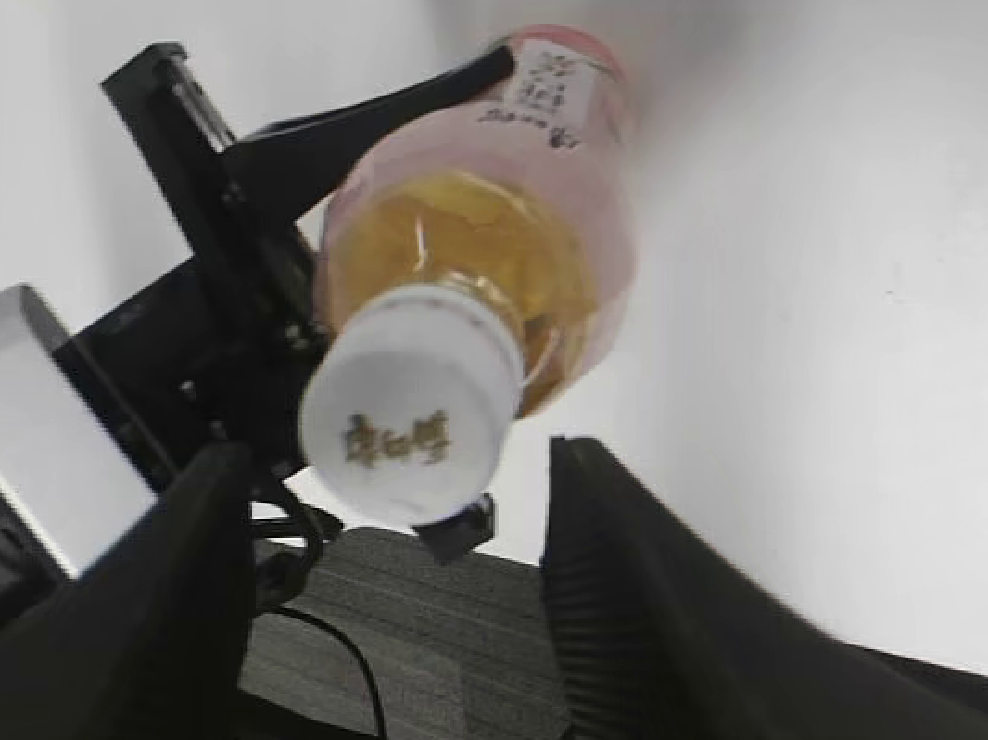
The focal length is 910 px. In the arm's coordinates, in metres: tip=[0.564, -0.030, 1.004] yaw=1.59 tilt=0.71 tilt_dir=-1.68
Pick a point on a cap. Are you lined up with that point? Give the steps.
Cap: pixel (410, 405)
Going straight down, the gripper lands at: (439, 481)
Error right in the picture ≈ -0.005 m
Error up in the picture ≈ 0.011 m
Picture right, in the arm's axes = (cos(yaw), sin(yaw)) = (cos(1.59), sin(1.59)) = (-0.019, 1.000)
Picture up, in the arm's axes = (-sin(yaw), cos(yaw)) = (-1.000, -0.019)
Move = error right × picture right + error up × picture up = -0.005 × (-0.019, 1.000) + 0.011 × (-1.000, -0.019) = (-0.011, -0.005) m
Target = tip + move = (0.564, -0.030) + (-0.011, -0.005) = (0.553, -0.035) m
Distance to move = √((-0.011)² + (-0.005)²) = 0.012 m
Lined up (within 0.02 m)? 0.012 < 0.02, so yes
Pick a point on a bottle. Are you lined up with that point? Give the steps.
Bottle: pixel (475, 266)
Going straight down, the gripper lands at: (439, 481)
Error right in the picture ≈ -0.017 m (as if seen from straight overhead; perspective puts the point's pixel right of the landing spot)
Error up in the picture ≈ 0.021 m
Picture right, in the arm's axes = (cos(yaw), sin(yaw)) = (cos(1.59), sin(1.59)) = (-0.019, 1.000)
Picture up, in the arm's axes = (-sin(yaw), cos(yaw)) = (-1.000, -0.019)
Move = error right × picture right + error up × picture up = -0.017 × (-0.019, 1.000) + 0.021 × (-1.000, -0.019) = (-0.021, -0.017) m
Target = tip + move = (0.564, -0.030) + (-0.021, -0.017) = (0.543, -0.047) m
Distance to move = √((-0.021)² + (-0.017)²) = 0.027 m
Lined up (within 0.02 m)? 0.027 ≥ 0.02, so no
